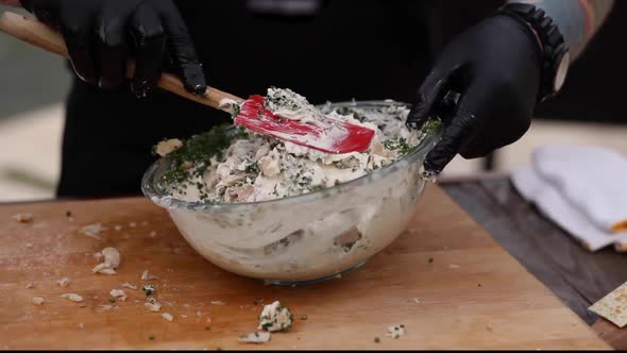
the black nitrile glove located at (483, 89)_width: 0.097 m.
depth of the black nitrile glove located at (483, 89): 0.944 m.
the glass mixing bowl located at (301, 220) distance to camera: 0.864 m.
